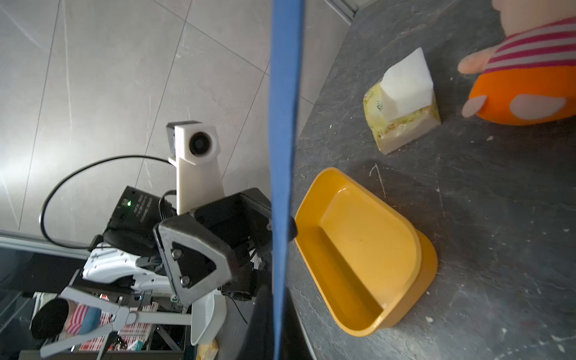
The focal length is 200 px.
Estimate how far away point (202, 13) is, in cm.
56.1
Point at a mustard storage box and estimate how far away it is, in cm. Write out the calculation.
Pixel: (358, 248)
Edge pixels: (297, 212), (413, 305)
Size in pixels = √((413 − 297)² + (305 − 212)²) = 149 px
True size ≈ 24.9 cm
Depth = focal length × true size ÷ size in pixels = 200 × 24.9 ÷ 149 = 33.4 cm
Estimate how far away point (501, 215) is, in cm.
22.1
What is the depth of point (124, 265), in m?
0.344
